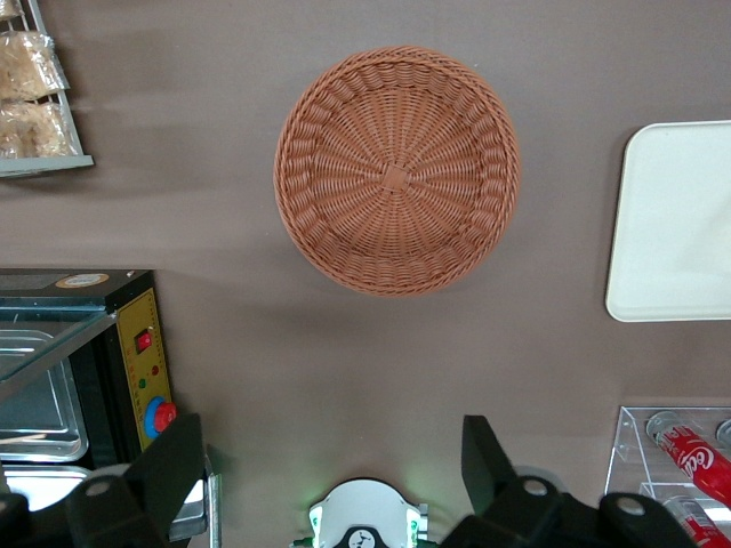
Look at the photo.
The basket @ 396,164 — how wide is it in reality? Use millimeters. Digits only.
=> 290
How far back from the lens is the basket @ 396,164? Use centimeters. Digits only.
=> 56.5
